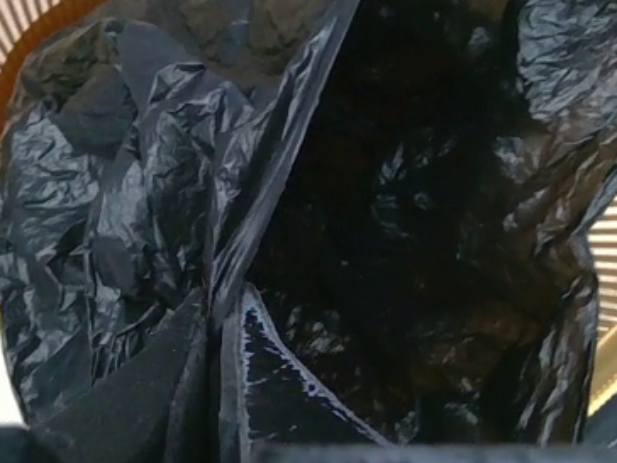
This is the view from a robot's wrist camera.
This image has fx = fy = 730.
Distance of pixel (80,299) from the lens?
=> Roughly 6.2 inches
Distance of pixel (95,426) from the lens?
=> Roughly 3.1 inches
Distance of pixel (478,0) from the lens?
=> Roughly 7.5 inches
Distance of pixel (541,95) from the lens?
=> Roughly 7.1 inches
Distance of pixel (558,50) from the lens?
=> Roughly 6.9 inches
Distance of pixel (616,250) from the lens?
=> Roughly 11.8 inches
